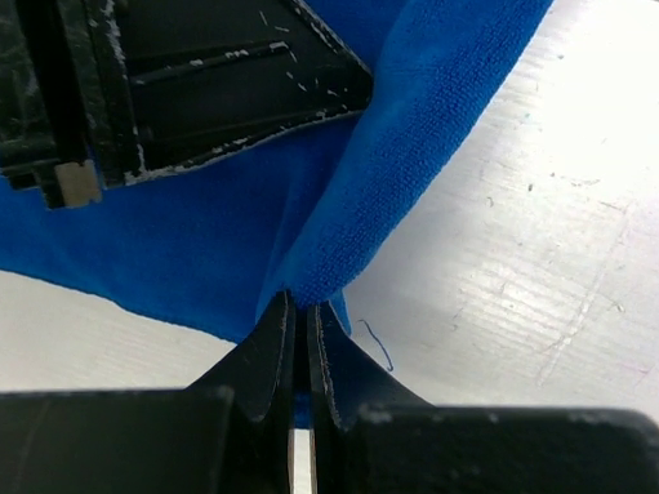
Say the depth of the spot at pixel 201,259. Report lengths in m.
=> about 0.187 m
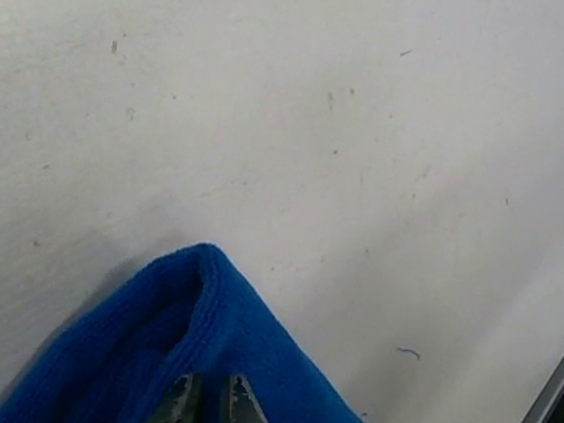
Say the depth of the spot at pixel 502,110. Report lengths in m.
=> about 0.379 m
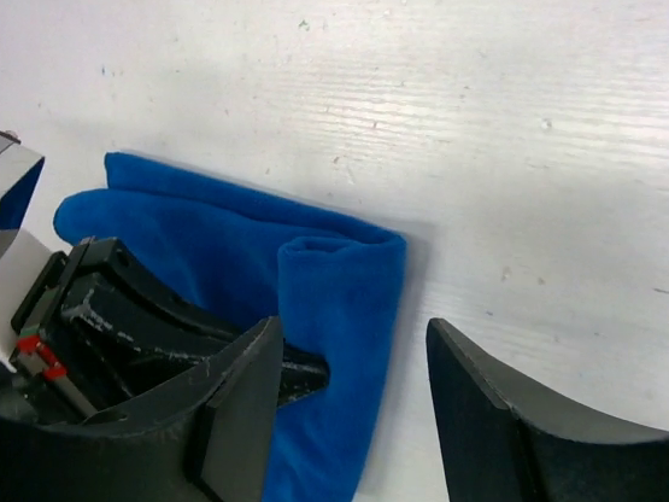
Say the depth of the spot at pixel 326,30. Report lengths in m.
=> about 0.238 m
